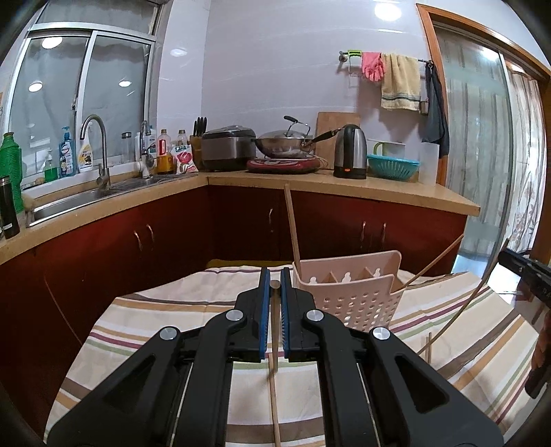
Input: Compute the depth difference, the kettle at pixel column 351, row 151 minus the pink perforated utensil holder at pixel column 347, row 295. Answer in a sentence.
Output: Along the depth axis, the kettle at pixel column 351, row 151 lies beyond the pink perforated utensil holder at pixel column 347, row 295 by 52.5 cm.
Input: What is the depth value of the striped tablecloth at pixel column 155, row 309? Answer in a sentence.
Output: From the viewpoint of this photo, the striped tablecloth at pixel column 155, row 309 is 36.8 cm away.
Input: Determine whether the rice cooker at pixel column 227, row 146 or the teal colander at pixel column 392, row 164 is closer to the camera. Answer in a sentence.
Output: In this photo, of the rice cooker at pixel column 227, row 146 and the teal colander at pixel column 392, row 164, the one closer to the camera is the teal colander.
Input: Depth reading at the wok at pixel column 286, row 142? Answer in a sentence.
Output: Along the camera's viewing axis, the wok at pixel column 286, row 142 is 93.0 cm out.
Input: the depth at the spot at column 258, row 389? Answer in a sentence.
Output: The camera is separated from the spot at column 258, row 389 by 23.0 cm.
